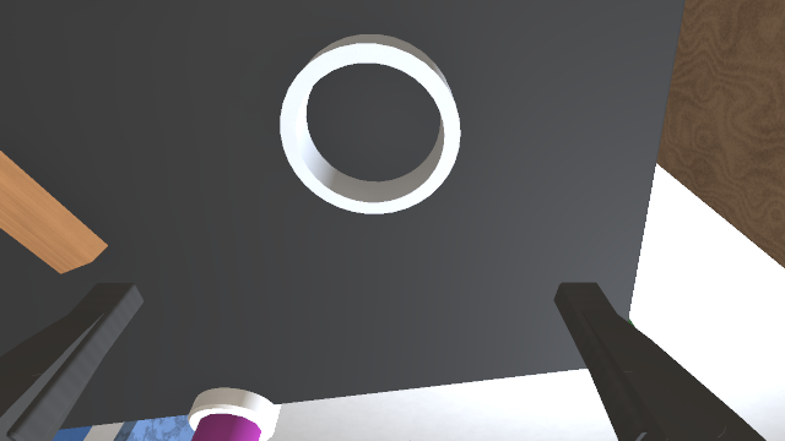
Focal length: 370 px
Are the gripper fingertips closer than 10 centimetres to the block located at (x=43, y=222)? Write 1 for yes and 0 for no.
0
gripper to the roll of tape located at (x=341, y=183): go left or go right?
left
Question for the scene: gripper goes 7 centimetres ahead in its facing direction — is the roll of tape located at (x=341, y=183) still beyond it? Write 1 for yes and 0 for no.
1
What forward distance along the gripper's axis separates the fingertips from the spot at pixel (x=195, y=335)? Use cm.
14.3
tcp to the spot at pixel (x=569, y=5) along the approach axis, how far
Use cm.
13.0
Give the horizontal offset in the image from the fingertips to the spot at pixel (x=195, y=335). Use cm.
left 16.4
